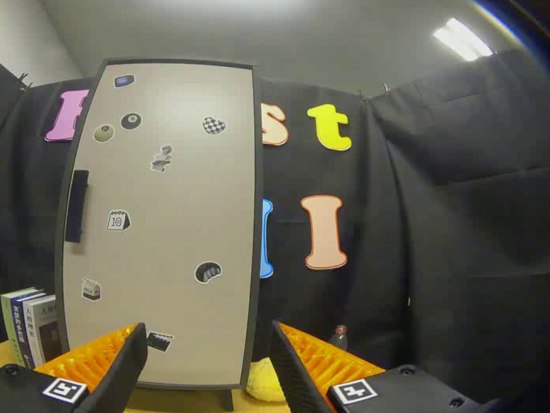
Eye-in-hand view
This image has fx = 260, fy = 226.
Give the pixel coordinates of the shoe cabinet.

column 166, row 223

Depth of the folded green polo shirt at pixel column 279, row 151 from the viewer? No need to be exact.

No folded green polo shirt in view, so I can't say.

